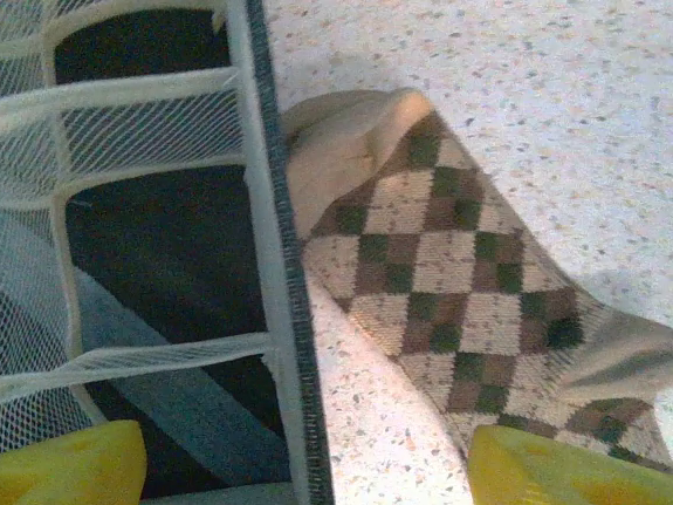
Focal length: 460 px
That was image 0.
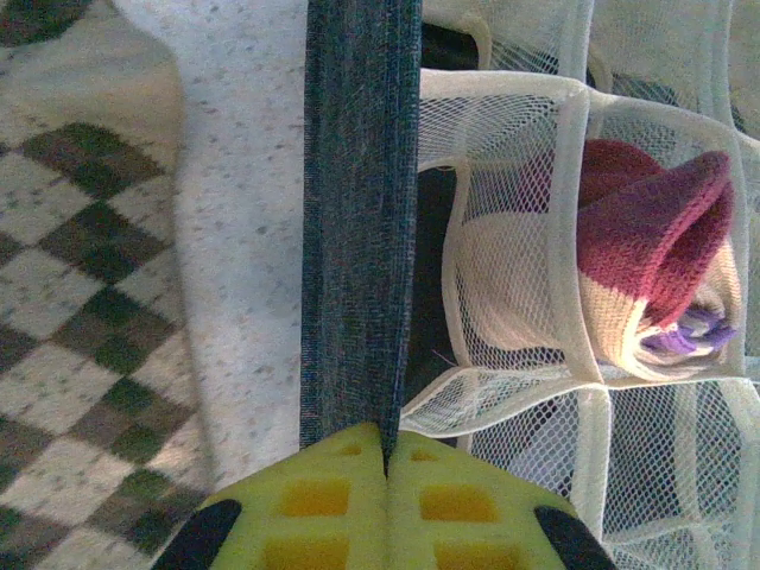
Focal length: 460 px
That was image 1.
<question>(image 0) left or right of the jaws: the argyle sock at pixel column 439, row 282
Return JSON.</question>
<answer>{"estimate": "right"}</answer>
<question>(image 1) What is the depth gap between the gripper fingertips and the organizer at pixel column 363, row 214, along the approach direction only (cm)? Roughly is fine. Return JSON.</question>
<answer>{"estimate_cm": 3}</answer>
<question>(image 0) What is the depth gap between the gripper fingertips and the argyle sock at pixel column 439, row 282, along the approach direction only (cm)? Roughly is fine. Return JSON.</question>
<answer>{"estimate_cm": 10}</answer>
